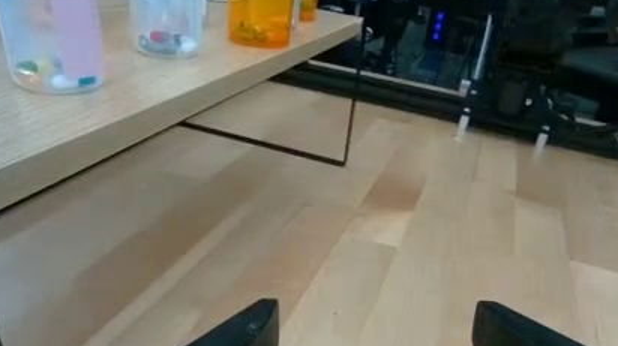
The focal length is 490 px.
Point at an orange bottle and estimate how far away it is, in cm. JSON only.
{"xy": [251, 21], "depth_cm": 29.6}
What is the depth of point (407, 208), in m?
0.466
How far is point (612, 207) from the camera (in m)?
0.537
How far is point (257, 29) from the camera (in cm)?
29.7
